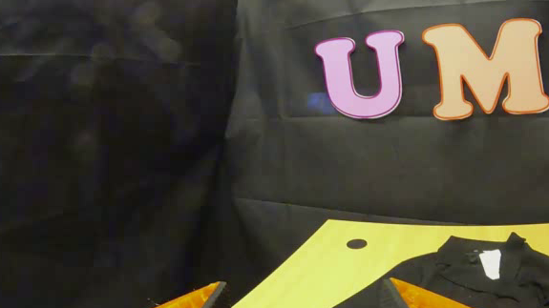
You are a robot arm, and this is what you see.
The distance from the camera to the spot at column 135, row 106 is 72.1cm.
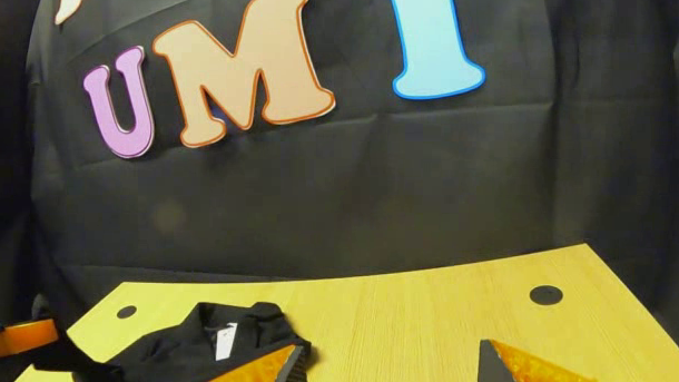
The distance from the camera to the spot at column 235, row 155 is 76.9cm.
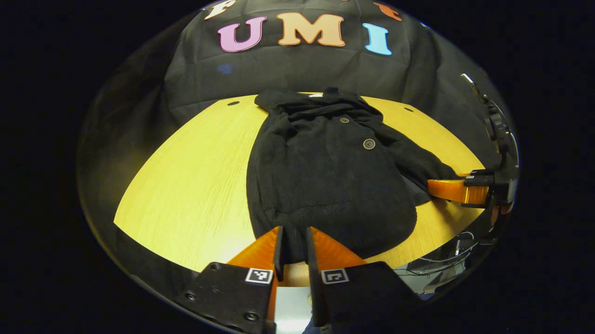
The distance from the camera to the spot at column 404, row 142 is 20.0cm.
